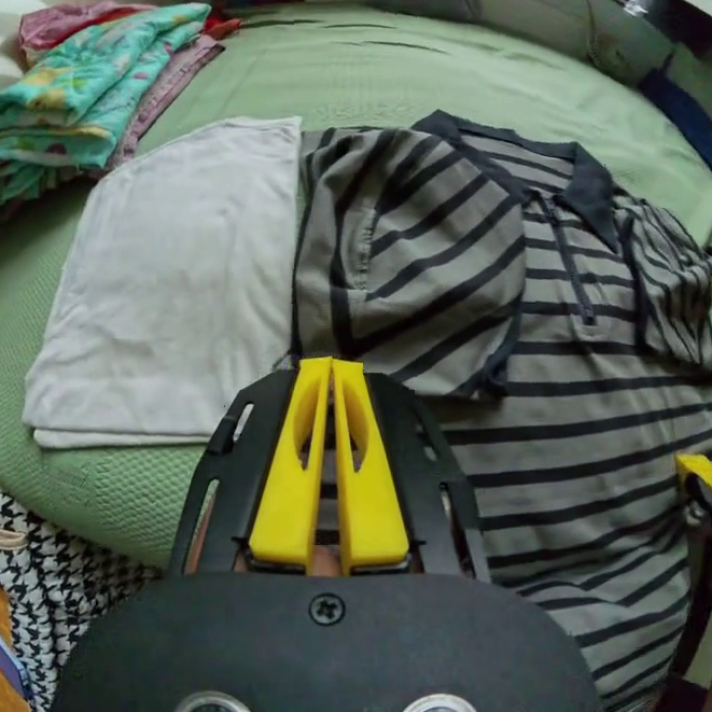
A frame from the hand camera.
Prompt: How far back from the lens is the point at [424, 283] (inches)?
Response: About 9.2 inches from the camera.

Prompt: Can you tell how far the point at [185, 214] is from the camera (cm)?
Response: Approximately 27.9 centimetres.

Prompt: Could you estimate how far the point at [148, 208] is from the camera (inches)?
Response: It's about 11.3 inches away.

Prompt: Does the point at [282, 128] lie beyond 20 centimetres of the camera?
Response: yes

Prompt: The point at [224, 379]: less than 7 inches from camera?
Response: no

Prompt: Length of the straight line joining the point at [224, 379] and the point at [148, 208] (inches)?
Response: Around 9.8 inches, point to point.

